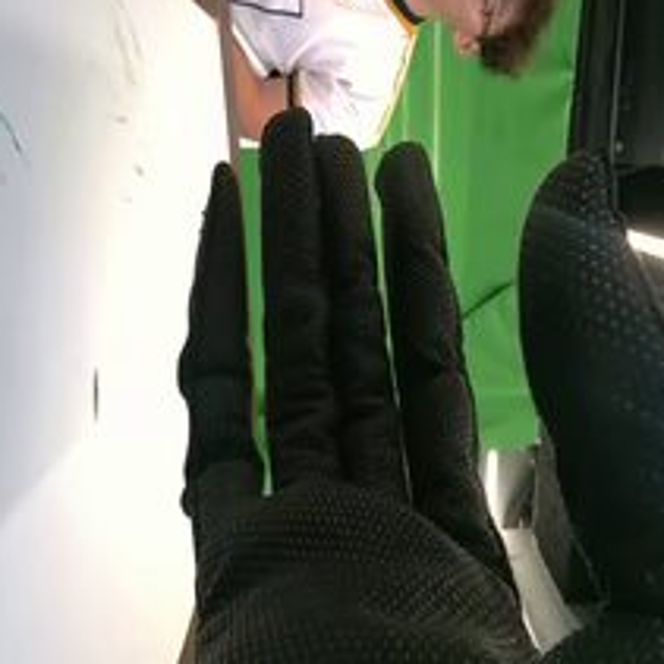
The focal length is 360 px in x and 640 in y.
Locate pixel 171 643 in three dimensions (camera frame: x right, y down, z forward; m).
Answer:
(-0.125, 0.136, 0.275)

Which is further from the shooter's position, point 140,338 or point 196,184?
point 196,184

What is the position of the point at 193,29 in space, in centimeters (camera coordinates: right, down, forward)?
(-13.5, -16.5, 34.6)

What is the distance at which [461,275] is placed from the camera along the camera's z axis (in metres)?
1.661

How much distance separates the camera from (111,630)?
20.7 cm

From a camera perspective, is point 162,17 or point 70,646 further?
point 162,17

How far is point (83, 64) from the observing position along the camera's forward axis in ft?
0.653

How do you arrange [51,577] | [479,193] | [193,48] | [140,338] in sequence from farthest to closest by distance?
[479,193], [193,48], [140,338], [51,577]

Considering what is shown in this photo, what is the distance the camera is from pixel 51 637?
167mm

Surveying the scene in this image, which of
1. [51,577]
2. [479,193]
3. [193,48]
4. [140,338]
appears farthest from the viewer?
[479,193]

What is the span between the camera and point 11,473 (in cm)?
15.0

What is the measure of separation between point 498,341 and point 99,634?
1.753 metres

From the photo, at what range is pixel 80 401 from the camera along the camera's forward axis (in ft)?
0.620

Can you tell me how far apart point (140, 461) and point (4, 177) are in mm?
124

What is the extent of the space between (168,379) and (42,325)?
118 mm

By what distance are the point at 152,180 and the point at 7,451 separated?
0.150 meters

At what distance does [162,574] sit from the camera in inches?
10.34

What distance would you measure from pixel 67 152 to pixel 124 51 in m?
0.072

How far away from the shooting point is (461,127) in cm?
159.2

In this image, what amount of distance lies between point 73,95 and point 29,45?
0.026m

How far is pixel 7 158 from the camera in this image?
0.153 metres

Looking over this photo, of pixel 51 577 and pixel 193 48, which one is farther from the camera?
pixel 193 48

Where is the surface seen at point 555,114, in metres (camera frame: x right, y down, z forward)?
(1.001, -0.548, 1.568)
